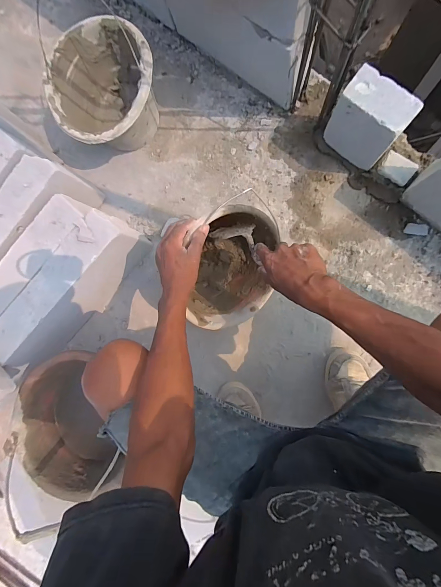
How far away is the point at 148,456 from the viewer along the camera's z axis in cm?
30.4

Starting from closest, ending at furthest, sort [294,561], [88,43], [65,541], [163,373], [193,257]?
[294,561], [65,541], [163,373], [193,257], [88,43]

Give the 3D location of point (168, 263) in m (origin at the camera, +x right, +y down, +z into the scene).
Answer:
(-0.085, -0.049, 0.477)

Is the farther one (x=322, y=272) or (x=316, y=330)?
(x=316, y=330)

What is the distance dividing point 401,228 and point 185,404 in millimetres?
668

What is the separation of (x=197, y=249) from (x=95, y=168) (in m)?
0.569

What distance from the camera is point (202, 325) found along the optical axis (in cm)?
60.0

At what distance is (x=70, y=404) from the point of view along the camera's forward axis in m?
0.713

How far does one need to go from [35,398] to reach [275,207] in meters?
0.727

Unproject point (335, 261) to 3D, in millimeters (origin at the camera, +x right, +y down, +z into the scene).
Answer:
(288, -80, 728)

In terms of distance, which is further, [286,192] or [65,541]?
[286,192]

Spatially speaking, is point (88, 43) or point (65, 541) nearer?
point (65, 541)

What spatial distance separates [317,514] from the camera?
260 mm

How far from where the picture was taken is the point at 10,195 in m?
0.607

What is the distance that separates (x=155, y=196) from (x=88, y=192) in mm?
168

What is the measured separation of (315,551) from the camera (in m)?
0.216

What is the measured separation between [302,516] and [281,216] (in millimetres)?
628

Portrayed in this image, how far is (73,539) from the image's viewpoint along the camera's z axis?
0.235m

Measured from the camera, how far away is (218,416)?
1.514ft

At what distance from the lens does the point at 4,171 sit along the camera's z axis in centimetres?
60.1

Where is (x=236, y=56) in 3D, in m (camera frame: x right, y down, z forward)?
(0.041, -0.588, 0.720)

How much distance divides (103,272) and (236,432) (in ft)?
1.728

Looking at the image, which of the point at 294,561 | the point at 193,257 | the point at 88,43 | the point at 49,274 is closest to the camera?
the point at 294,561
